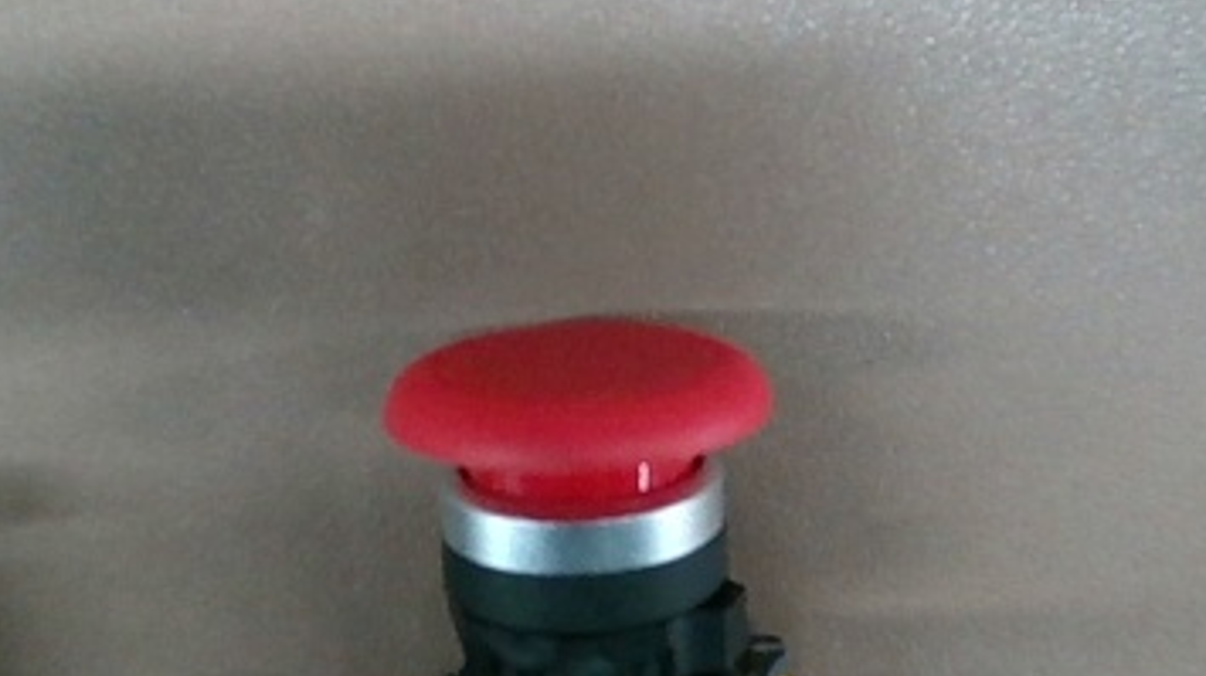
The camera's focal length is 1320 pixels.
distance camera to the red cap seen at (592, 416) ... 5.1 inches
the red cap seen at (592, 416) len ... 1.5 inches
